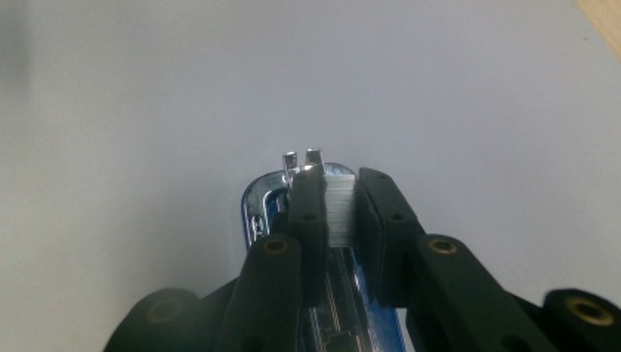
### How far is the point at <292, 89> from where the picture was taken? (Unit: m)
approximately 0.182 metres

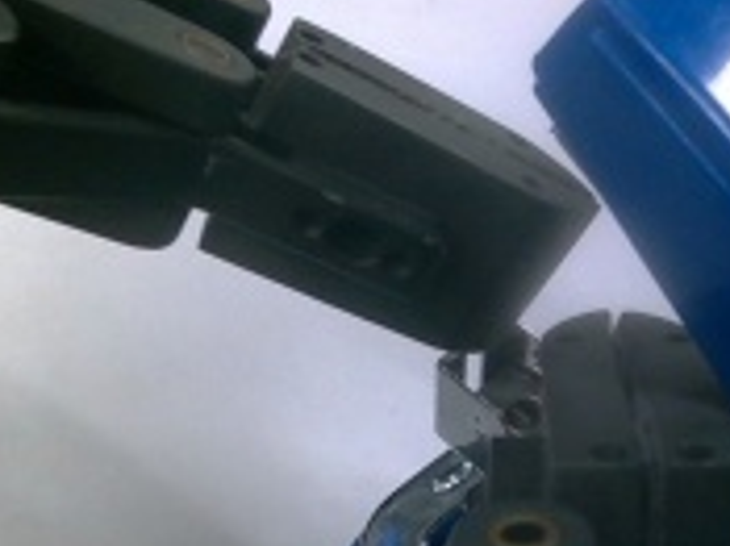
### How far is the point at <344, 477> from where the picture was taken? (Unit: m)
approximately 0.160 metres

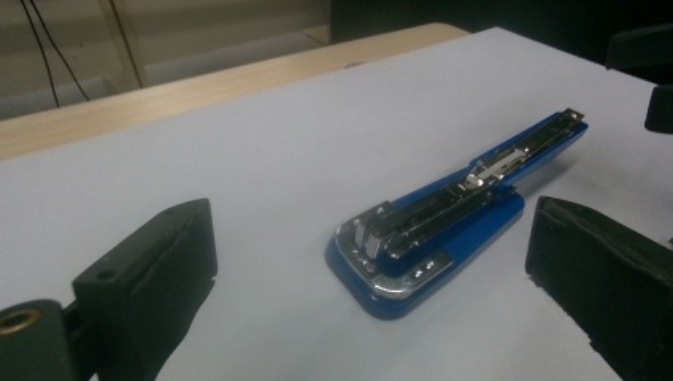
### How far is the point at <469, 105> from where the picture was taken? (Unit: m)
approximately 0.332 metres

